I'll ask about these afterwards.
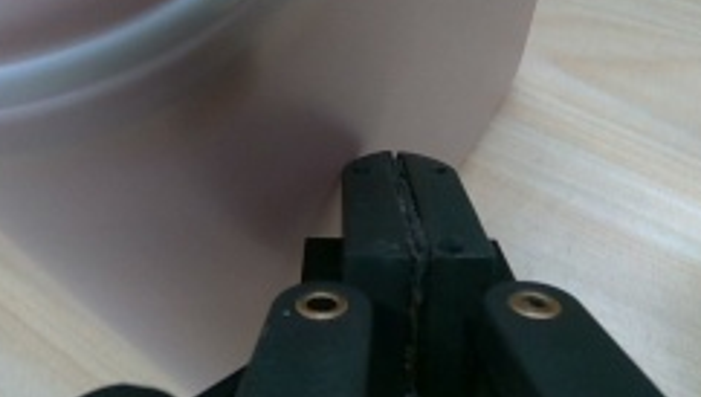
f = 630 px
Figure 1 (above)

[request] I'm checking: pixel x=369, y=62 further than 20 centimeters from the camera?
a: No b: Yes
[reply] a: No
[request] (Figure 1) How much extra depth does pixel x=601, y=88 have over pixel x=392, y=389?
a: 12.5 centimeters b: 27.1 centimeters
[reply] a: 12.5 centimeters
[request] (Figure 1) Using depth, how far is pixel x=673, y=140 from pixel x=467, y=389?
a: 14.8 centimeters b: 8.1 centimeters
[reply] a: 14.8 centimeters
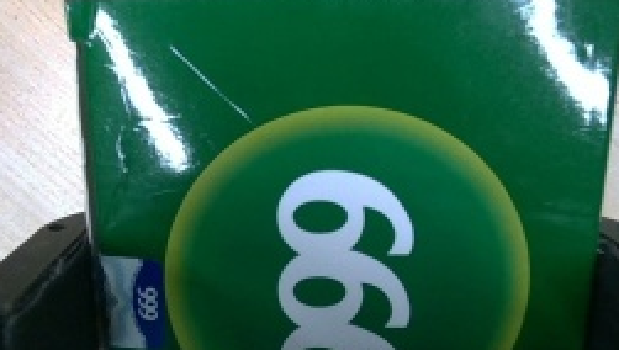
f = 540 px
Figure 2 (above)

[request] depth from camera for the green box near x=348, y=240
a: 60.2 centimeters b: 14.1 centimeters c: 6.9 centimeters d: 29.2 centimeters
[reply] c: 6.9 centimeters
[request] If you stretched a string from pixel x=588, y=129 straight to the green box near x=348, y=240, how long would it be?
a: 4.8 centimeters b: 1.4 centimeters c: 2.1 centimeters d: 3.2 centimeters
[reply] d: 3.2 centimeters
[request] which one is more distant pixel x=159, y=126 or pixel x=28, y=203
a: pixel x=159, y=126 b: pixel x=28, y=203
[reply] b: pixel x=28, y=203
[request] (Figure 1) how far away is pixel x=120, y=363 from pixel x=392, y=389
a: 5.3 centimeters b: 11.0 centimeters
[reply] b: 11.0 centimeters
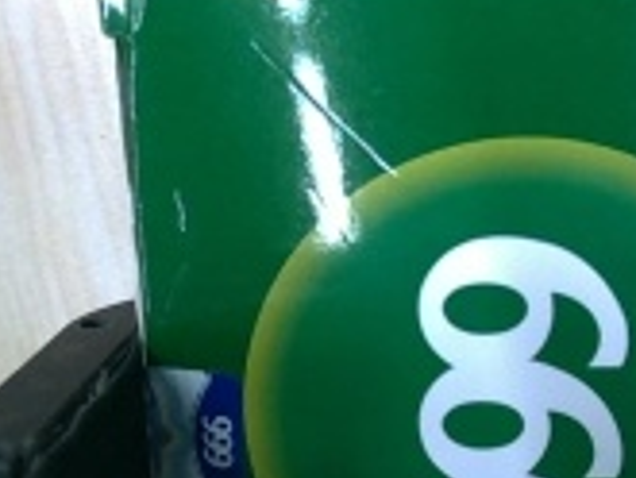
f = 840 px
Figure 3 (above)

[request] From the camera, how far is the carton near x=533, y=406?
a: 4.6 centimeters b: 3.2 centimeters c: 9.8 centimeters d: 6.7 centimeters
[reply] d: 6.7 centimeters
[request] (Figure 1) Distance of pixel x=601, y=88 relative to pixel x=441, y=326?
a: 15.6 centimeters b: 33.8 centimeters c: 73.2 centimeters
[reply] a: 15.6 centimeters
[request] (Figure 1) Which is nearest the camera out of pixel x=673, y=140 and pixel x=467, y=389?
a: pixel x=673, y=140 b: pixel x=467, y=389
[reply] b: pixel x=467, y=389
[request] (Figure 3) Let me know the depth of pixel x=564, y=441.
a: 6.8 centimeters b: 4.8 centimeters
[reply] a: 6.8 centimeters
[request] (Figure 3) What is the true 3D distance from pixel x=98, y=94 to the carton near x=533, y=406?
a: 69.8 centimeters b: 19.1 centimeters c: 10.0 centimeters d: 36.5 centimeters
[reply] b: 19.1 centimeters
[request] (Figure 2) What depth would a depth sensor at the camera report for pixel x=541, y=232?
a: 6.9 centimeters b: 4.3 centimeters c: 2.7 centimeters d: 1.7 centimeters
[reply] a: 6.9 centimeters
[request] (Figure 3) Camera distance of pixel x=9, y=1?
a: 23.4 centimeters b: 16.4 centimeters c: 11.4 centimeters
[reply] a: 23.4 centimeters
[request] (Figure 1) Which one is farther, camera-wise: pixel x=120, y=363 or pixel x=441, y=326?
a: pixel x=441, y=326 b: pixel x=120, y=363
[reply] b: pixel x=120, y=363
